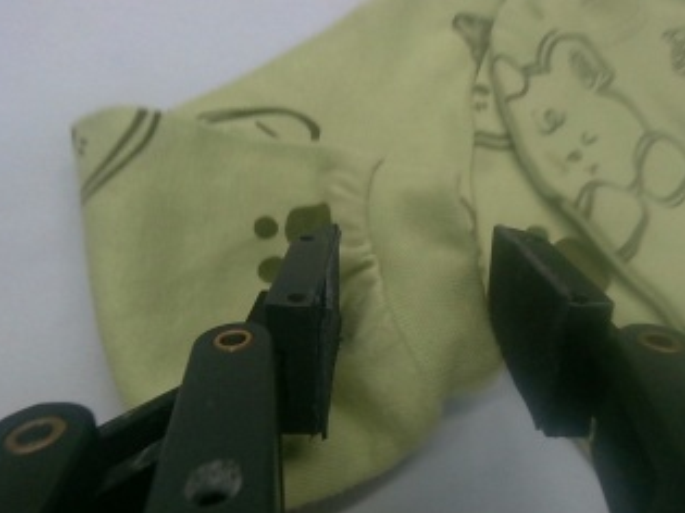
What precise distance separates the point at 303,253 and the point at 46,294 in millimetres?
81

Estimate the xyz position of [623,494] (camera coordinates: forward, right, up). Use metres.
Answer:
(0.062, 0.038, -0.033)

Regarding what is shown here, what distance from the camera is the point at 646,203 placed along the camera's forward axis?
160mm

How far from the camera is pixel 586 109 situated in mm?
176

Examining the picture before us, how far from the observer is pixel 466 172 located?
158 millimetres

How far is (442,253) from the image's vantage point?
0.445ft

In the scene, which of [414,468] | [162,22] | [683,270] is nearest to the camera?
[414,468]

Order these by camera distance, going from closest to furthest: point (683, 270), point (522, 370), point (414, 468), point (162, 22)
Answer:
1. point (522, 370)
2. point (414, 468)
3. point (683, 270)
4. point (162, 22)

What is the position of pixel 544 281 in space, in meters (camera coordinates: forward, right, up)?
(0.080, 0.035, -0.004)

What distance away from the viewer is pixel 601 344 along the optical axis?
0.234 feet

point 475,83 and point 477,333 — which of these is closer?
point 477,333

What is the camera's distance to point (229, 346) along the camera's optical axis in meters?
0.071

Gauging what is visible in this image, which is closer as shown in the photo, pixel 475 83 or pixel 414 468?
pixel 414 468

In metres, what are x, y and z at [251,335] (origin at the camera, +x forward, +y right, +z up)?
(0.074, -0.014, -0.012)

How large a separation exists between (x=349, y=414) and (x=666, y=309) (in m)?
0.106

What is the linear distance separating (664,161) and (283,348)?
0.165m

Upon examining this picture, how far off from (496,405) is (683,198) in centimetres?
11.1

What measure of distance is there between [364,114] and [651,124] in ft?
0.366

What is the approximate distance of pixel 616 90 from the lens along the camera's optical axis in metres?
0.181

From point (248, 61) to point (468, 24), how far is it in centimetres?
9.0

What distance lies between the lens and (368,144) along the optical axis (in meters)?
0.161

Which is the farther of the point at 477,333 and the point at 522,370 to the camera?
the point at 477,333

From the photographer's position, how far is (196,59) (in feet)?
0.555
